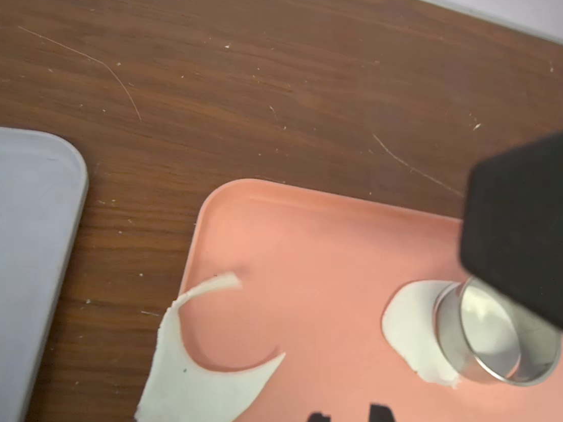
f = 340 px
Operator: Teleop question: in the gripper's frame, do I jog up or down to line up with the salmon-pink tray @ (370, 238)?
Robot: down
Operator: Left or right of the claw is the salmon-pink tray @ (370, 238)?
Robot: right
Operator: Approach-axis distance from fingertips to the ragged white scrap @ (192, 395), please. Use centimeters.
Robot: 5.9 cm
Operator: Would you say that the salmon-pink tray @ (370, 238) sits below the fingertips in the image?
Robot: no
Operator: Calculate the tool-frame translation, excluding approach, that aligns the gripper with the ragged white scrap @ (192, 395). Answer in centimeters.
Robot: left by 7.3 cm, then down by 7.0 cm
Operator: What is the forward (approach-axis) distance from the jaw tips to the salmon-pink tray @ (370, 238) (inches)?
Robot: 6.6 in
